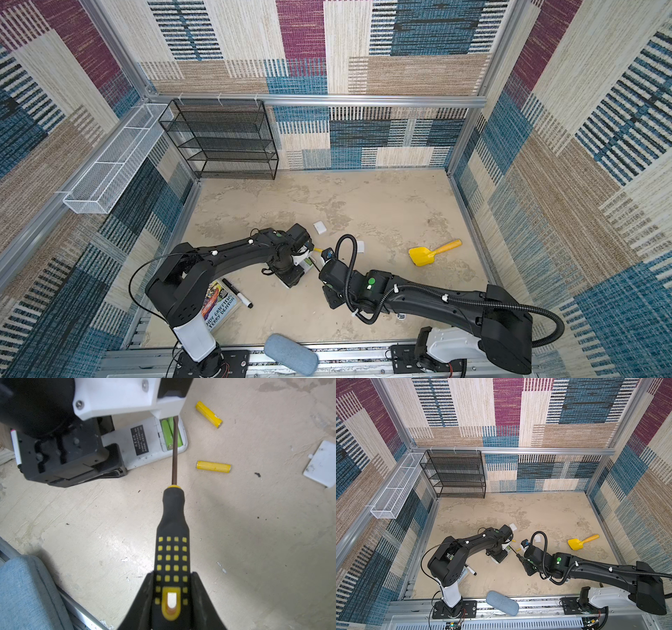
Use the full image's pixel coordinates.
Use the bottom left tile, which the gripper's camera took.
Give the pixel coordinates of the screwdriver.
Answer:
(173, 544)

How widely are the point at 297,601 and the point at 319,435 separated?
19.1cm

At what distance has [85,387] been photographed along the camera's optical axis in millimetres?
94

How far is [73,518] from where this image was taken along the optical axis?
0.214 metres

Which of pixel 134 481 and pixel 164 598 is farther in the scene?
pixel 134 481

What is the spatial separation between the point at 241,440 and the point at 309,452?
0.084 metres

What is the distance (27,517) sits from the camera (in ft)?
0.741

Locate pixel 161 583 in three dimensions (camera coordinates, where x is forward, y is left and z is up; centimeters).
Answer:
(7.4, 0.3, -3.9)

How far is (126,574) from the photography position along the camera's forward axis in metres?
0.194

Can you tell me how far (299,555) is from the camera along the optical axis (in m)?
0.165

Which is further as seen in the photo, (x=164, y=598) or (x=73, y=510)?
(x=73, y=510)

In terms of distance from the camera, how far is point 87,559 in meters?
0.205

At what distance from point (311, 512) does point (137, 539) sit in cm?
22.1

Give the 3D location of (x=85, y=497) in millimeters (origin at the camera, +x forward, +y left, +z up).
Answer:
(214, 121, 9)

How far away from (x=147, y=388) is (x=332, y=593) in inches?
10.71

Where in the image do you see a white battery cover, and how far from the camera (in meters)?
(327,463), 0.165 meters

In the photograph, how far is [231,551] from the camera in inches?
6.96

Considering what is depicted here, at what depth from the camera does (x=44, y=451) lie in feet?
0.363
